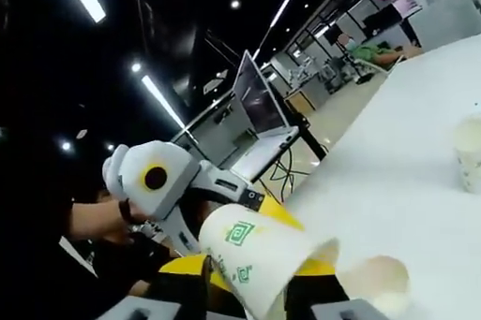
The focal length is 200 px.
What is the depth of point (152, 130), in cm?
434.3
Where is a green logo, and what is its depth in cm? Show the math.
Pixel: (241, 229)
Opposite edges: (231, 243), (246, 222)
Size in the image = √((246 − 231)² + (243 − 222)²) = 26 px
Real size ≈ 1.6 cm
Distance from the camera = focal length × real size / size in the image = 200 × 1.6 / 26 = 12.3 cm
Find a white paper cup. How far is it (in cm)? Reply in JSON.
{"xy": [258, 253], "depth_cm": 9.5}
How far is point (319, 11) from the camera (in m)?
3.910
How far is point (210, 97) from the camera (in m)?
4.803
